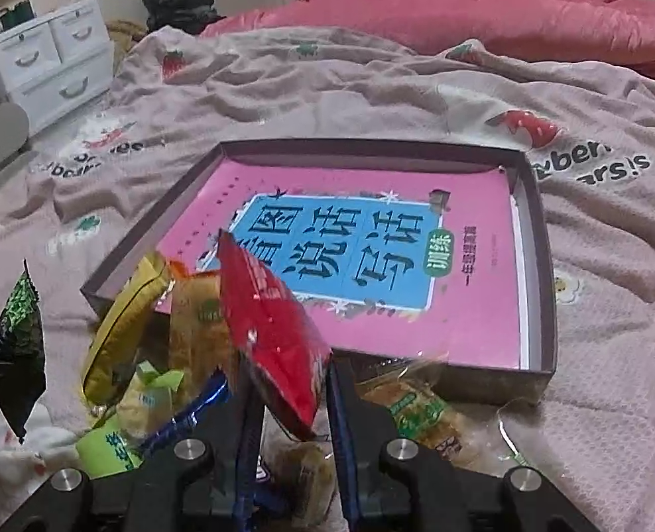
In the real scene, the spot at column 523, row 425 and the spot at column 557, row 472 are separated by 3.5 cm, point to point.
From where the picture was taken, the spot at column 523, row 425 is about 17.7 cm away.
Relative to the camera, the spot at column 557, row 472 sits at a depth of 14.4 cm.
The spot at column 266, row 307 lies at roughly 12.3 cm from the camera.
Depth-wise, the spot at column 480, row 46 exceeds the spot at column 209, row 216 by 15.3 cm.
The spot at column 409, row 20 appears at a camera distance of 62.9 cm.
